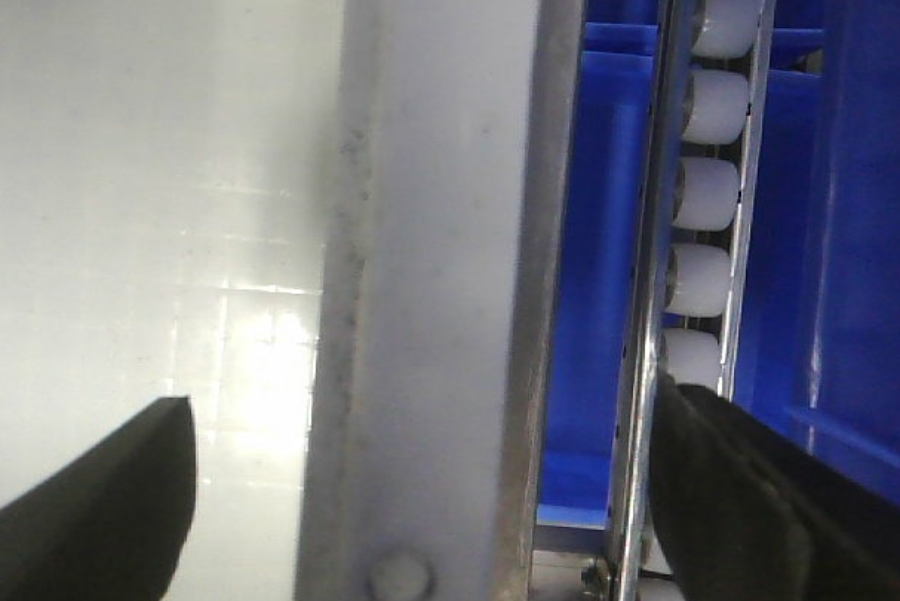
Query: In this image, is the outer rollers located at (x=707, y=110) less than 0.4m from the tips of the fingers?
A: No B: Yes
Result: B
